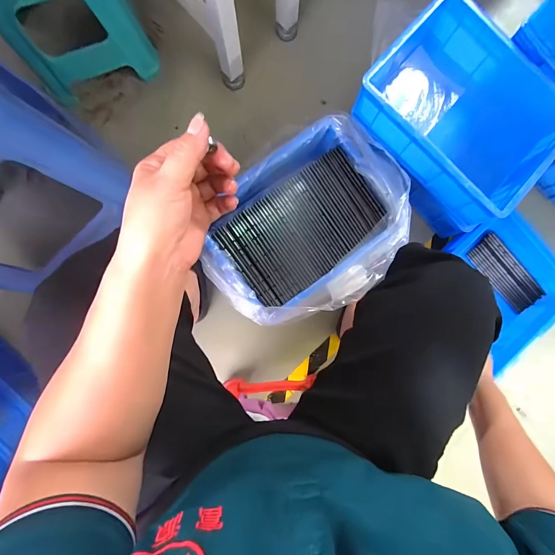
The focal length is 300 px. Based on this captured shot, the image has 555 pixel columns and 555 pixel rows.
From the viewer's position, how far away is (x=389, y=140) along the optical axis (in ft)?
2.22

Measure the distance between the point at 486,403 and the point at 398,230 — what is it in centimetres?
36.1

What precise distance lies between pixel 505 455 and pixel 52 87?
1.12 metres

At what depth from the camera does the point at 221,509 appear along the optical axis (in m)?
0.21

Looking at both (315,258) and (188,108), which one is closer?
(315,258)

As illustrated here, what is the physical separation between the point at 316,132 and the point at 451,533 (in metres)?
0.72

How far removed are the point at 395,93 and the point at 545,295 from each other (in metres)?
0.67

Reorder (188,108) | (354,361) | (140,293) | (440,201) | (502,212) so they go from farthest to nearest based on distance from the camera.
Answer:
(188,108) → (440,201) → (502,212) → (354,361) → (140,293)

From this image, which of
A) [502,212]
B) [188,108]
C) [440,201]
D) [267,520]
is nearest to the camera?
[267,520]

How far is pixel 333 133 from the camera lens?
28.46 inches

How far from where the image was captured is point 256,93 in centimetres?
85.6

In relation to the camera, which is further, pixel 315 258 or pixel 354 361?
pixel 315 258

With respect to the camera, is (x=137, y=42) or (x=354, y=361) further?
(x=137, y=42)

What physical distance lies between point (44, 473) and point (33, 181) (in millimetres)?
813

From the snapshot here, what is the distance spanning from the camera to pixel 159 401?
0.30 metres

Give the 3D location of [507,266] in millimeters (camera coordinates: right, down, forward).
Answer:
(653, -30, 796)

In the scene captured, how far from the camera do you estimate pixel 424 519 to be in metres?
0.19

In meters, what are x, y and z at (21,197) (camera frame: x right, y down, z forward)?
(-0.640, -0.199, 0.828)

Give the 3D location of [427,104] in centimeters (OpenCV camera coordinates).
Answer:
(36.9, -41.8, 72.3)

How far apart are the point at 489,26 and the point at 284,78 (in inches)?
18.96

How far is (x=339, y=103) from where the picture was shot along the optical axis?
2.683 feet

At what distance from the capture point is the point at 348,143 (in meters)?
0.72

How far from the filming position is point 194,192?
30.5cm
